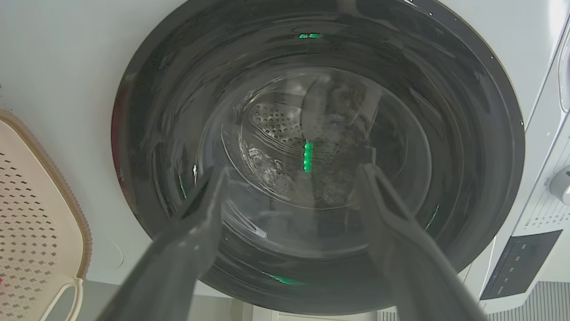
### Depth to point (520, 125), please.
13.5 in

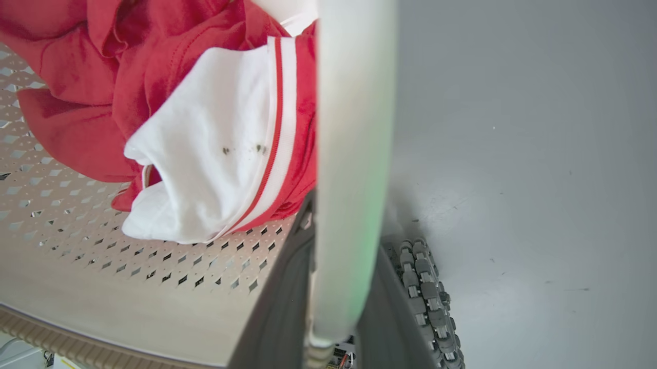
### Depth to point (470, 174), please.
15.1 in

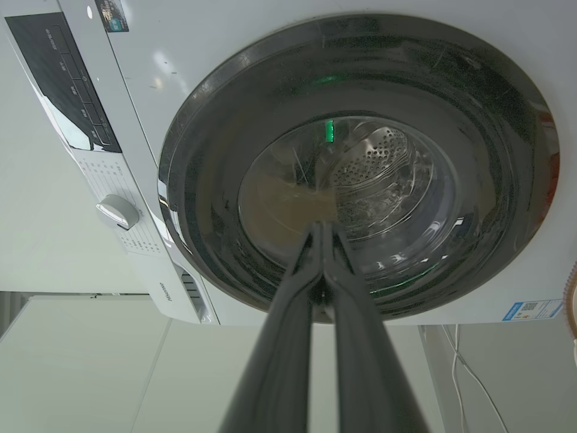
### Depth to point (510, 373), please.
30.0 in

